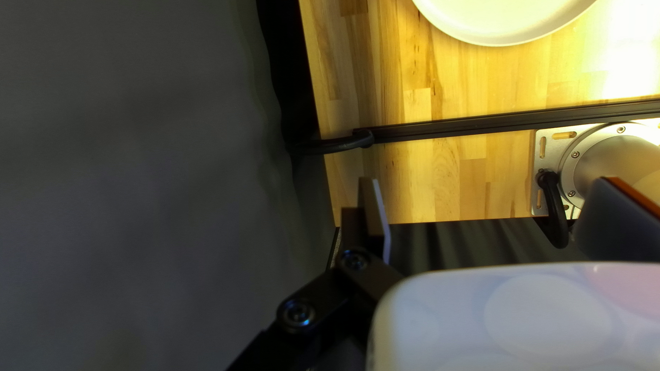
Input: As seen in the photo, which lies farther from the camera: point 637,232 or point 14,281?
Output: Point 14,281.
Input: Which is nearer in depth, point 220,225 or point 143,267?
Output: Point 143,267.
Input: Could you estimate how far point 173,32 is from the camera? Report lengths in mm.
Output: About 374 millimeters.
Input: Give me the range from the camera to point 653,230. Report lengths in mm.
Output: About 113 millimeters.
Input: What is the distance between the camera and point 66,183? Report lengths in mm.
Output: About 253 millimeters.
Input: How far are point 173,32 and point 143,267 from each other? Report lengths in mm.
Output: About 238 millimeters.
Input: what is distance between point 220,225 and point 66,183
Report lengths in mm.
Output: About 190 millimeters.
